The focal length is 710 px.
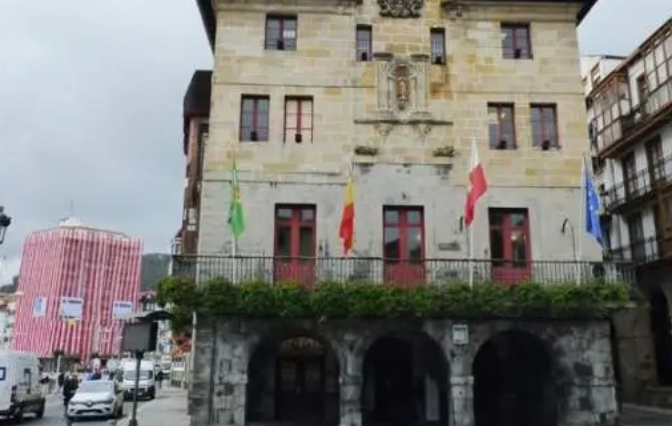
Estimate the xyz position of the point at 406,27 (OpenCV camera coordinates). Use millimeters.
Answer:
(2592, -6837, 25463)

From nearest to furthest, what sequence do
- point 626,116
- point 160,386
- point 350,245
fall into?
point 350,245
point 626,116
point 160,386

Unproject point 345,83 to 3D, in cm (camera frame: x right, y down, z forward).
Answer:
(33, -466, 2499)

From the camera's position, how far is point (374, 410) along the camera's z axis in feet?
88.1

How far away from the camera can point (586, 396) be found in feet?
73.4

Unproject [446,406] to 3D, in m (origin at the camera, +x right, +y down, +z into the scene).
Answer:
(3.83, 6.66, 25.01)

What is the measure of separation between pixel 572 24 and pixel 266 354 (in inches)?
657

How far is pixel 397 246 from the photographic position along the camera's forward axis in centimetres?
2415

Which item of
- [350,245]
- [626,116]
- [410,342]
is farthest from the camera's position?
[626,116]

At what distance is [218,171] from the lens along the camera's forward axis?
24.1 metres

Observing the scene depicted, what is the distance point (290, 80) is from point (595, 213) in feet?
36.8

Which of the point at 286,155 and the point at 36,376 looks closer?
the point at 286,155

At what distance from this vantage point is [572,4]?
83.4ft

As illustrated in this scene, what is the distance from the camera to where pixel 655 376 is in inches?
1267

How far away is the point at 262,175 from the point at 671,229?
17.0m

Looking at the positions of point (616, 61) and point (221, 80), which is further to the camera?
point (616, 61)

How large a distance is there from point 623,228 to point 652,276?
3410 mm

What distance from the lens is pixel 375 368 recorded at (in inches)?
1066

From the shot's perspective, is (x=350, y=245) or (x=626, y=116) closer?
(x=350, y=245)

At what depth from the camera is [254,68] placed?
2491 cm

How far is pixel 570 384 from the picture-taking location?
2242 centimetres

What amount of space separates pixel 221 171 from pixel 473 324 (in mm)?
9706

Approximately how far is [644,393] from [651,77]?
552 inches
